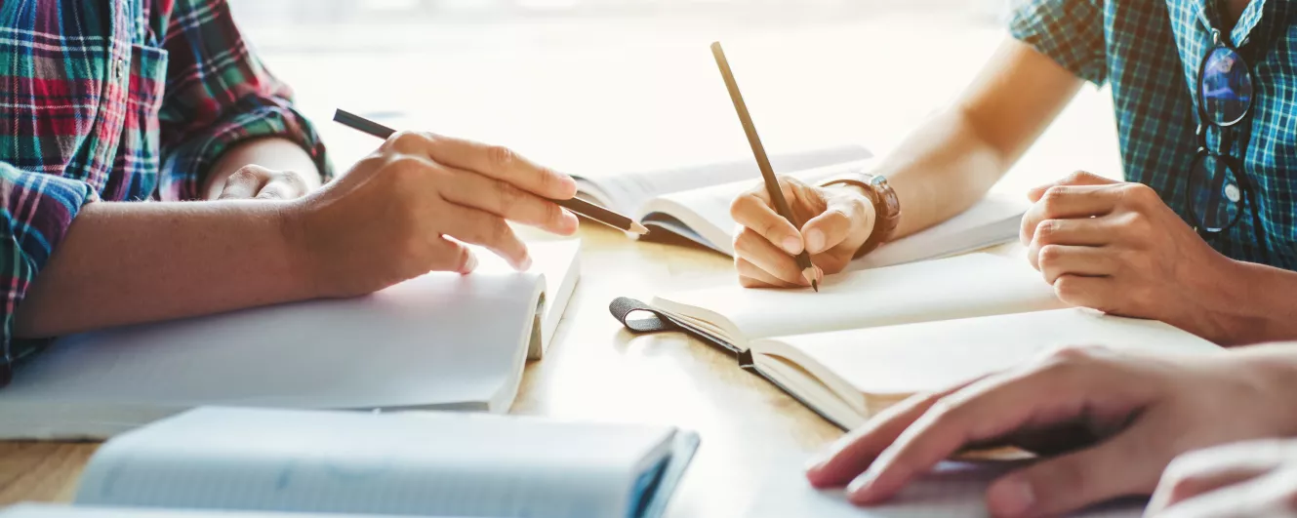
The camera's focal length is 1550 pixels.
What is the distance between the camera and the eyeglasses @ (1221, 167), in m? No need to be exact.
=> Approx. 0.92 metres
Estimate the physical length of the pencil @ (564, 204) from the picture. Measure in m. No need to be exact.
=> Approx. 0.17 metres
